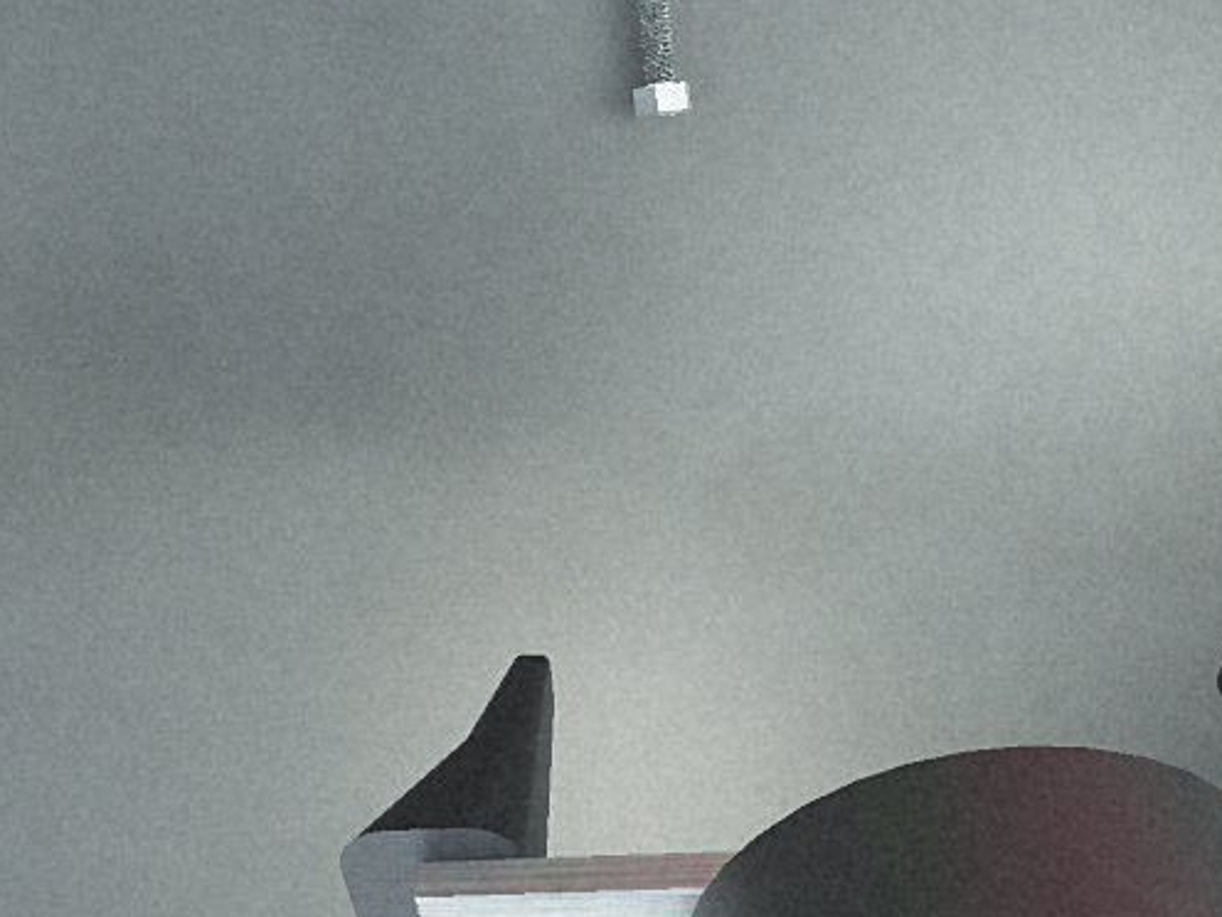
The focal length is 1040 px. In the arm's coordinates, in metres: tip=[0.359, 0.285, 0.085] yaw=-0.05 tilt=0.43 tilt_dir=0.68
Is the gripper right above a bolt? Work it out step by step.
Bolt: at (659, 55)
Going straight down, the gripper lands at: (724, 540)
Offset right in the picture ~ -0.016 m
Offset up in the picture ~ 0.095 m
Picture right, in the arm's axes = (cos(yaw), sin(yaw)) = (cos(-0.05), sin(-0.05)) = (0.999, -0.050)
Picture up, in the arm's axes = (-sin(yaw), cos(yaw)) = (0.050, 0.999)
Move = offset right * picture right + offset up * picture up = -0.016 * (0.999, -0.050) + 0.095 * (0.050, 0.999) = (-0.011, 0.096) m
Goal = tip + move = (0.359, 0.285) + (-0.011, 0.096) = (0.348, 0.381) m
Length of the move = sqrt((-0.011)**2 + 0.096**2) = 0.097 m
Lined up (within 0.02 m)? 0.097 >= 0.02, so no
